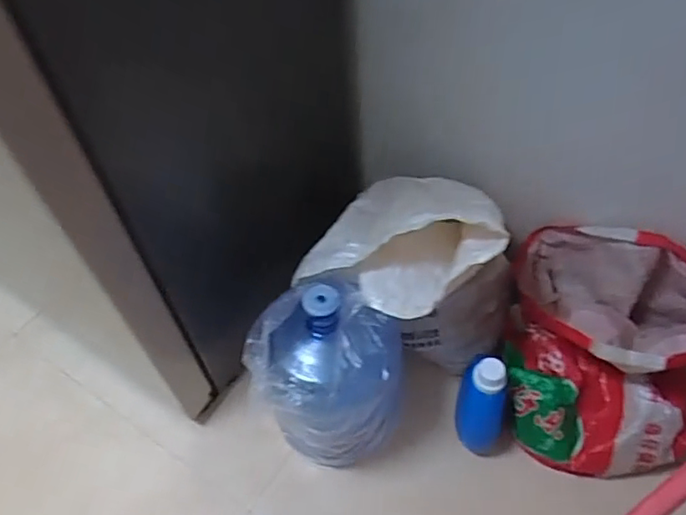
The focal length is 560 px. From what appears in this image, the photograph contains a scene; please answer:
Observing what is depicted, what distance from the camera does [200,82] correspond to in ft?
2.665

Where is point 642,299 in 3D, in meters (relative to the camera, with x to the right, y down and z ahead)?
(0.632, 0.089, 1.176)

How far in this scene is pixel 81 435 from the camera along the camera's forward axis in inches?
52.13

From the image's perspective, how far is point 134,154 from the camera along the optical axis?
3.275 ft

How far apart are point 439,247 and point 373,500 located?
23.72 inches

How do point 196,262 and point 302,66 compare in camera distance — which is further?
point 196,262

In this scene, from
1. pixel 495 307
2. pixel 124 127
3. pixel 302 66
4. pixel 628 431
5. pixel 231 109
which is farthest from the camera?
pixel 495 307

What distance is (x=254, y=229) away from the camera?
3.813ft

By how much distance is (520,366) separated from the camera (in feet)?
3.902

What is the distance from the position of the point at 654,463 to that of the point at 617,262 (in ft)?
1.345

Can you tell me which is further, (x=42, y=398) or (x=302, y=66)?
(x=42, y=398)

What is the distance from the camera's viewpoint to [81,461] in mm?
1313

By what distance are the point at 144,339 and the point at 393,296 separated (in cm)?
43.2

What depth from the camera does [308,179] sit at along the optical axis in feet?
3.423

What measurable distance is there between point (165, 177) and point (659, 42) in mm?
810

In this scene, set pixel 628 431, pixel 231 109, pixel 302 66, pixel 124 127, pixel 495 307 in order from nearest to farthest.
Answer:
pixel 302 66
pixel 231 109
pixel 124 127
pixel 628 431
pixel 495 307

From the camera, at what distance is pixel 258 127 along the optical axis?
2.959 feet

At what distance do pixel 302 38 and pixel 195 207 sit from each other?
1.737 feet

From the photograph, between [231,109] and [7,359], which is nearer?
[231,109]

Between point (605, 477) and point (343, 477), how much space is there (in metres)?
0.550

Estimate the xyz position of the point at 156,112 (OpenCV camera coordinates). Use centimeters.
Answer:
(-30.2, -23.5, 91.0)

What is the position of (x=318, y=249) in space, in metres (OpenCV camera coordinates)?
(-0.045, -0.015, 1.048)

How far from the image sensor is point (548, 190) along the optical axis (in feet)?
3.298
